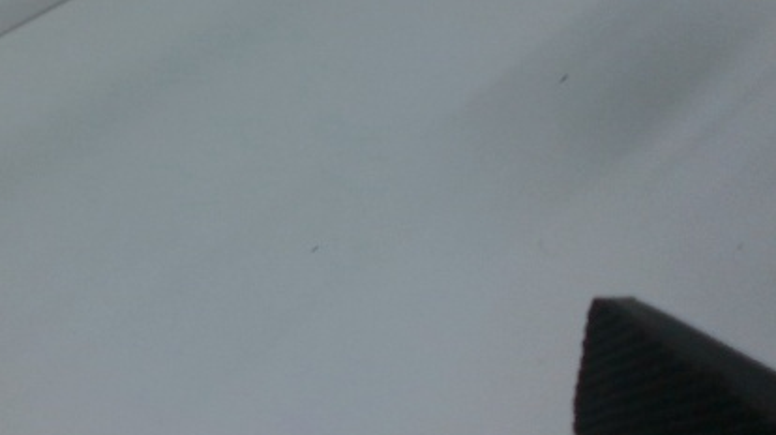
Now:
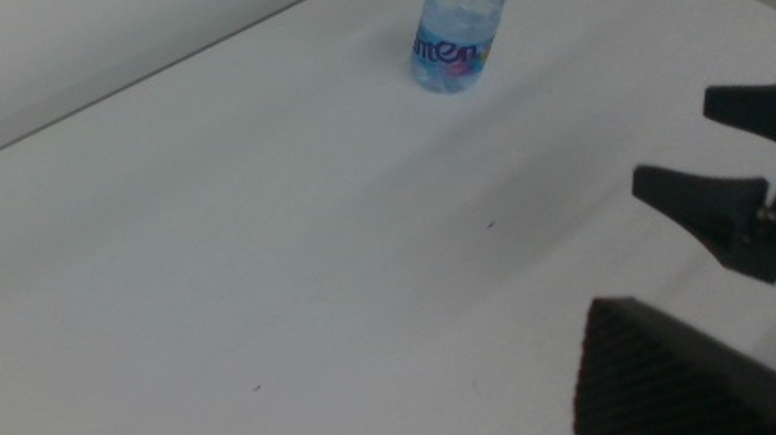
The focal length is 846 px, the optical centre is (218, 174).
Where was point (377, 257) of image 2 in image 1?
[441, 113]
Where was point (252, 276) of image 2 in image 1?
[308, 135]
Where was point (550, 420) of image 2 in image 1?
[620, 276]
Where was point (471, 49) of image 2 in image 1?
out of view
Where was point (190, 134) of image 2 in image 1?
out of view
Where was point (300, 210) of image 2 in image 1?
[359, 67]
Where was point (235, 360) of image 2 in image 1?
[292, 219]
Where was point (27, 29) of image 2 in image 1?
out of view
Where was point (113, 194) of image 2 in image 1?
[163, 53]
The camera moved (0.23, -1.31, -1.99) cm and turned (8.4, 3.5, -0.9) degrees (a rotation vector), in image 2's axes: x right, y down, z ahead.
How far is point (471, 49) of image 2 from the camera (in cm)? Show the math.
Same point in image 1: out of view, so can't triangulate
Estimated depth ≈ 70.1 cm
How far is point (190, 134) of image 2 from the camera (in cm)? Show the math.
Same point in image 1: out of view, so can't triangulate
Estimated depth ≈ 69.6 cm
